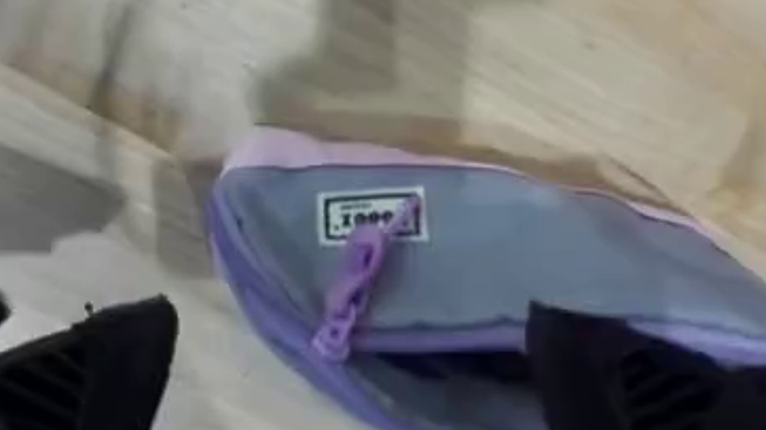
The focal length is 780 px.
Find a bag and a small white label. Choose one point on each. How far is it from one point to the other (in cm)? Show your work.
Bag: pixel (392, 251), depth ≈ 27.0 cm
Small white label: pixel (350, 208), depth ≈ 28.0 cm
Difference across the image ≈ 2.1 cm
Depth difference = 28.0 − 27.0 = 1.0 cm
Straight-line distance = √(difference across the image² + depth difference²) = √(2.1² + 1.0²) = 2.3 cm
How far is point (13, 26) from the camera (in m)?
0.306
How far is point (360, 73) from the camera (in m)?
0.316
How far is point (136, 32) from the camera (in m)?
0.308
